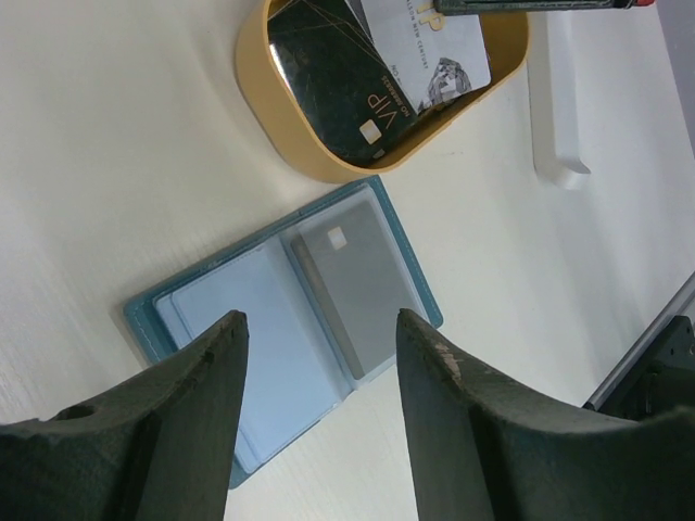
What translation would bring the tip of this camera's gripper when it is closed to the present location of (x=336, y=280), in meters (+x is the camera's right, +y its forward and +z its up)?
(0.002, 0.100, 0.008)

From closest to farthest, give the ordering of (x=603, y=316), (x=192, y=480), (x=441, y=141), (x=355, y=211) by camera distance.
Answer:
(x=192, y=480), (x=355, y=211), (x=441, y=141), (x=603, y=316)

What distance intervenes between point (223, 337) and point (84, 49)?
15.8cm

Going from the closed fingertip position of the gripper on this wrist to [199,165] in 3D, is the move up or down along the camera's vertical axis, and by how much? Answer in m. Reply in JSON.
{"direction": "up", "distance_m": 0.064}

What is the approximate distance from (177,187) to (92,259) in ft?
0.16

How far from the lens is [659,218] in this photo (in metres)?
0.48

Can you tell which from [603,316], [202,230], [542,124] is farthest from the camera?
[603,316]

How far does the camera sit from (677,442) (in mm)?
37

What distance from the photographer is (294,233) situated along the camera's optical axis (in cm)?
23.9

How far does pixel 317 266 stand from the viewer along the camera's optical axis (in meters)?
0.24

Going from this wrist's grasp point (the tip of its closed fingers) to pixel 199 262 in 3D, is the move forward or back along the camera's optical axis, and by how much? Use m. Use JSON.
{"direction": "forward", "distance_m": 0.071}

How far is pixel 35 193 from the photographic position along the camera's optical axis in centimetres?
18.3

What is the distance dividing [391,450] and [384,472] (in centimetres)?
1.3

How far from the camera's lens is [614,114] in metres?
0.43

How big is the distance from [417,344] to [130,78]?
0.18 meters

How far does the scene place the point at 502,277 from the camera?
34.1cm

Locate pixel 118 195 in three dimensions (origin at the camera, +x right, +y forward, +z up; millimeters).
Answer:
(-100, 200, 28)

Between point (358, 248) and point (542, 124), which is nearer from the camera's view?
point (358, 248)

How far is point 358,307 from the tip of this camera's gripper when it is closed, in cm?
10.9

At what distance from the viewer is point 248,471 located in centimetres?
22.1

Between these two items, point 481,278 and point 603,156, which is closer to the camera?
point 481,278

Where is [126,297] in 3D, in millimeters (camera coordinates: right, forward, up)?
(-97, 201, -16)

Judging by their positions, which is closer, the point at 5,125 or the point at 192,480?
the point at 192,480

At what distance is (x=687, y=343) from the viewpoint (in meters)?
0.48

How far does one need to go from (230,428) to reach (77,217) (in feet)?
0.41

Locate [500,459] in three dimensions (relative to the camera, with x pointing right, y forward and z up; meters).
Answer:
(0.020, 0.062, -0.026)

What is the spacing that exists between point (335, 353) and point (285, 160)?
105mm
